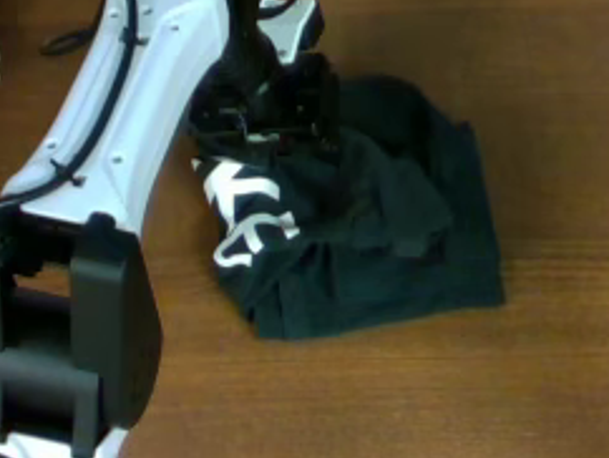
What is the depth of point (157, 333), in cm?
61.3
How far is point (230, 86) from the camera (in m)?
0.776
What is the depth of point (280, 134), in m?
0.809
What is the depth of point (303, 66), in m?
0.823
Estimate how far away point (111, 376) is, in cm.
56.5
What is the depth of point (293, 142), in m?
0.813
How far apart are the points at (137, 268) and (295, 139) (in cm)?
28.0
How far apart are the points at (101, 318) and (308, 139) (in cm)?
30.2
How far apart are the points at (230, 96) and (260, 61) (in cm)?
3.2
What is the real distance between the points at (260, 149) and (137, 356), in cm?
27.5
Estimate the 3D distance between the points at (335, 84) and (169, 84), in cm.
24.2
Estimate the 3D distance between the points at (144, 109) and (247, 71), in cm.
18.3
